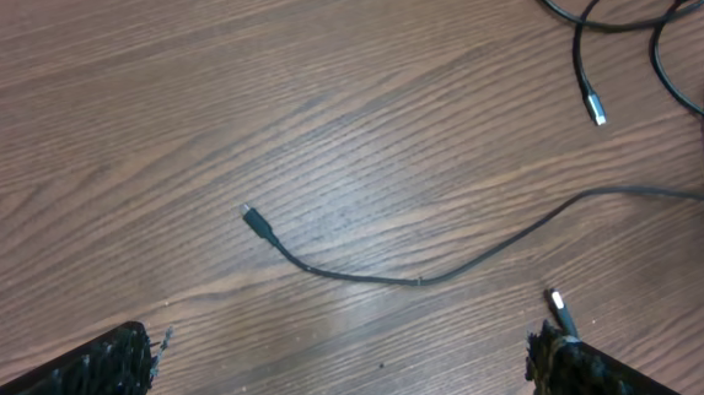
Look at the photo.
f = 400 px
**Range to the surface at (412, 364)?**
31.0 centimeters.

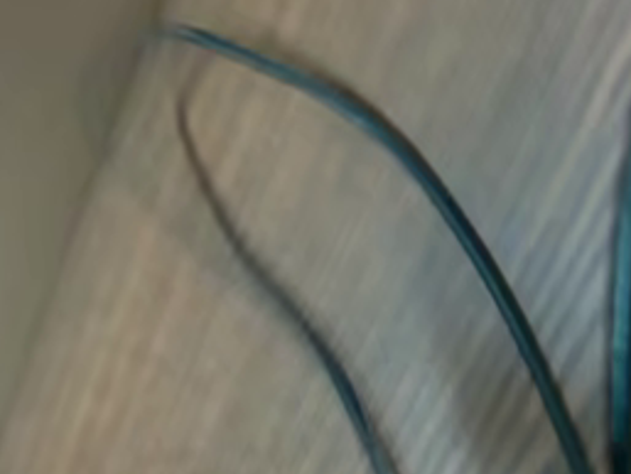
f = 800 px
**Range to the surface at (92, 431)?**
26.3 centimeters.

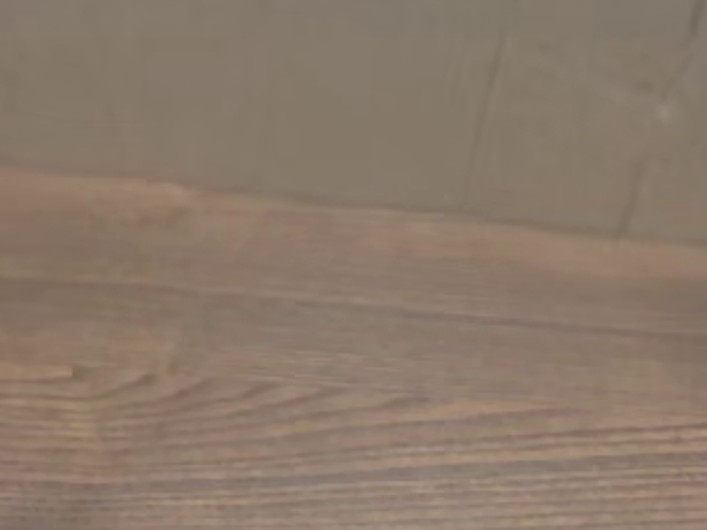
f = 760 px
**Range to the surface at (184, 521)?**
30.8 centimeters.

